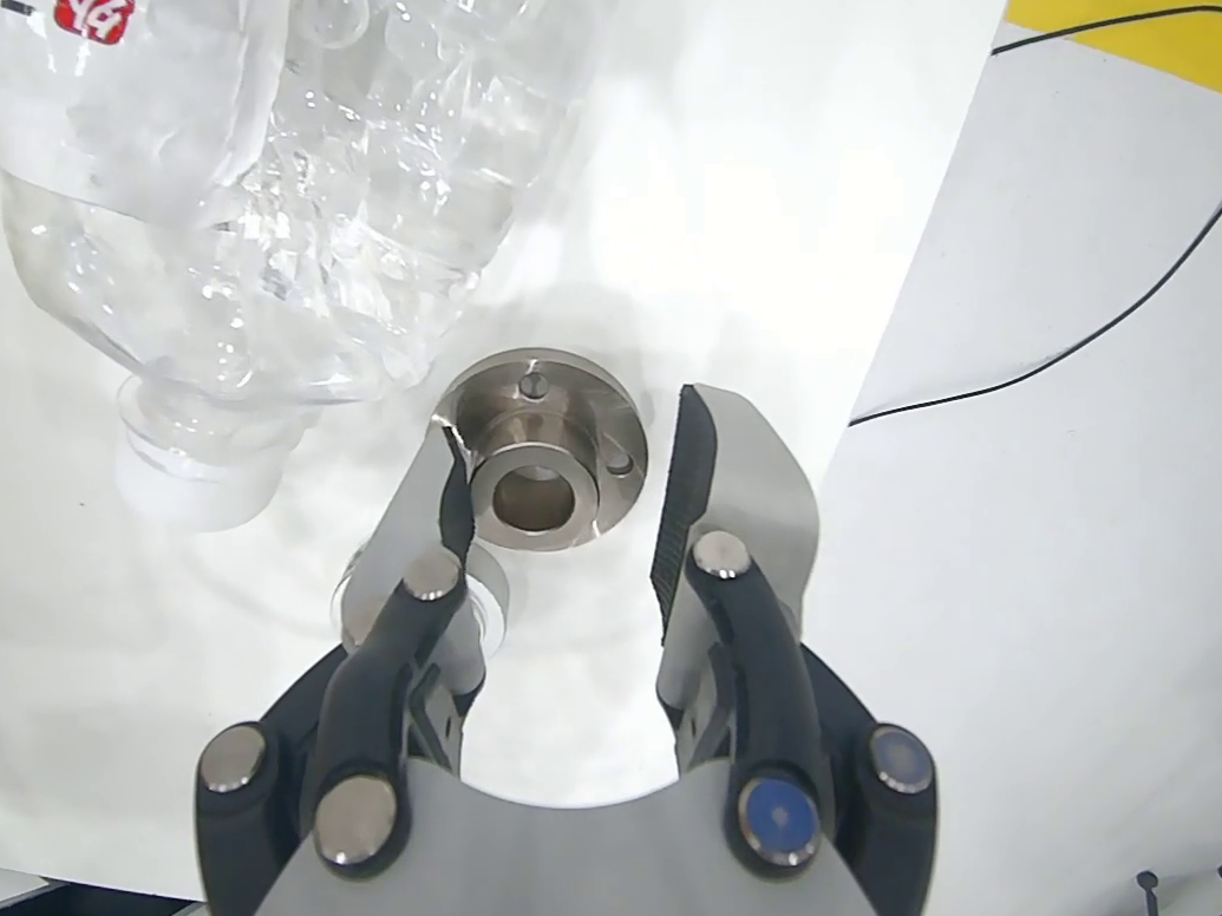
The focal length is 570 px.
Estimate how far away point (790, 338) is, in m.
0.135
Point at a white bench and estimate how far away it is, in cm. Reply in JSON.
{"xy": [740, 136], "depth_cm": 11.3}
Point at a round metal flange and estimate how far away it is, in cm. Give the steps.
Pixel: (551, 401)
Endpoints: (500, 353), (590, 540)
Span in pixels = sqrt((590 - 500)^2 + (540 - 353)^2) = 208 px
True span: about 4.6 cm
Distance from the camera = focal length * true span / span in pixels = 570 * 4.6 / 208 = 12.6 cm
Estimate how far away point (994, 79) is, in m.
0.592
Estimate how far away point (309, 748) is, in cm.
7.2
